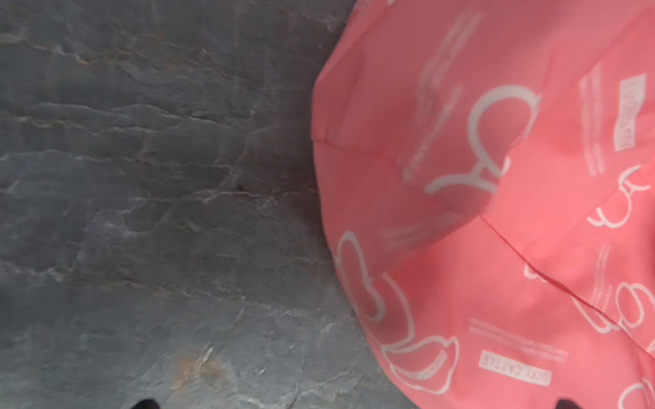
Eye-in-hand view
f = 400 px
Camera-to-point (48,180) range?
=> roughly 121 mm
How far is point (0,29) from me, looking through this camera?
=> roughly 116 mm
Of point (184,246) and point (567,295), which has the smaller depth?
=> point (184,246)
